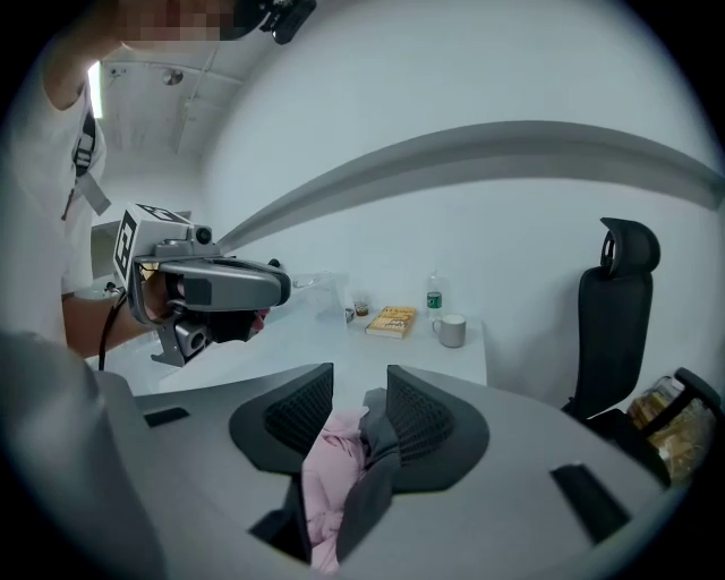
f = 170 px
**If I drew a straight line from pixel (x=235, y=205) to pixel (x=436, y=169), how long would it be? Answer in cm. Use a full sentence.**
The direct distance between pixel (x=235, y=205) and pixel (x=436, y=169) works out to 164.5 centimetres.

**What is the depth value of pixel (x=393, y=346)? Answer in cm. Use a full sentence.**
Along the camera's viewing axis, pixel (x=393, y=346) is 59.9 centimetres out.

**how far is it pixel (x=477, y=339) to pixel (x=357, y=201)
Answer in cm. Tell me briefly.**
Straight-line distance, pixel (x=477, y=339) to pixel (x=357, y=201): 82.4 centimetres.

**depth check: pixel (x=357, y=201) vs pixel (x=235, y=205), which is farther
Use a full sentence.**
Of pixel (x=357, y=201) and pixel (x=235, y=205), the more remote from the camera is pixel (x=235, y=205).

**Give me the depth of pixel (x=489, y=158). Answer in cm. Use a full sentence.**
Measured from the camera, pixel (x=489, y=158) is 47.1 centimetres away.

